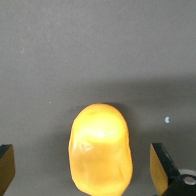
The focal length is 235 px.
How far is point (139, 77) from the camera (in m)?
0.240
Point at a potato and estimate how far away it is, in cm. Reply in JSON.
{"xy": [101, 152], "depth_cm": 20.2}
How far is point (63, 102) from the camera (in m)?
0.245
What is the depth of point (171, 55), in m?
0.237
